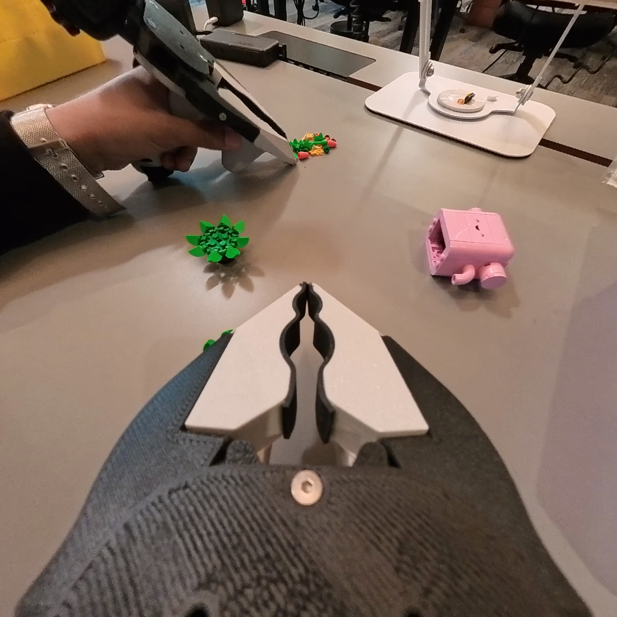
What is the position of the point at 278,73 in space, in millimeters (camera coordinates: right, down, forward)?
(-50, -388, 428)

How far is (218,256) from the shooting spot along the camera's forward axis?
0.642ft

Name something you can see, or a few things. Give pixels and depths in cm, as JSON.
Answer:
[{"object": "pink boxy lego build", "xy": [467, 245], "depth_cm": 18.5}, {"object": "green leafy rosette", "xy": [217, 243], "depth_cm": 20.6}]

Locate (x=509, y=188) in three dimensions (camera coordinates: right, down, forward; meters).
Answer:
(0.213, -0.127, 0.274)

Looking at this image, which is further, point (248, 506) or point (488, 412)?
point (488, 412)

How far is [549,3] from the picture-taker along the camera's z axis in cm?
136.5

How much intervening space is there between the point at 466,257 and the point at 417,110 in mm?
292

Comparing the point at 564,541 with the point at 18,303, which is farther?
the point at 18,303

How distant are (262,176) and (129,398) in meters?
0.242

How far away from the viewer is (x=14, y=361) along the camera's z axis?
0.175 metres

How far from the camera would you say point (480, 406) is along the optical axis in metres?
0.161

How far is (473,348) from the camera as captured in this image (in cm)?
18.2

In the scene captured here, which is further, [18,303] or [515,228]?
[515,228]

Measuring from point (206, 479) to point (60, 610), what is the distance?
0.075 feet

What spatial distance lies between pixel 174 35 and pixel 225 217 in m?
0.132

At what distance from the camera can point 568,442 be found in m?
0.151

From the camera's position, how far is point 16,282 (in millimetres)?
208

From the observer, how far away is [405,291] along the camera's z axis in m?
0.206
